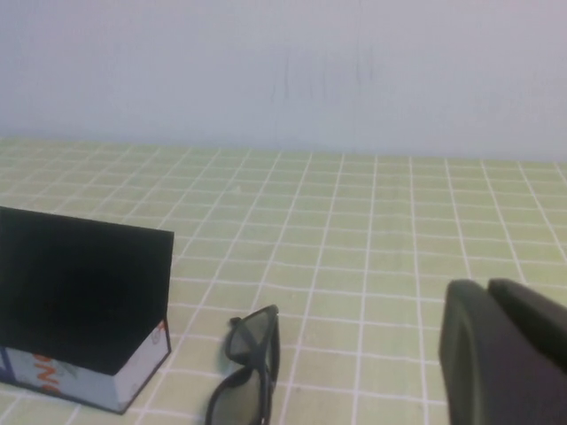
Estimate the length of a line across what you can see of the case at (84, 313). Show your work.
Physical span: about 13.6 cm
Endpoints: (83, 403), (86, 220)
Span in pixels = sqrt((86 - 83)^2 + (403 - 220)^2) = 183 px
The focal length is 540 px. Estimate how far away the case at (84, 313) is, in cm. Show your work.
Depth = focal length * physical span / span in pixels = 540 * 13.6 / 183 = 40.1 cm
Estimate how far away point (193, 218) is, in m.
0.650
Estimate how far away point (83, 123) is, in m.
0.897
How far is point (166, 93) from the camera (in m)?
0.838
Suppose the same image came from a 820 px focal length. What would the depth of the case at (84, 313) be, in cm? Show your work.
Depth = focal length * physical span / span in pixels = 820 * 13.6 / 183 = 60.9 cm
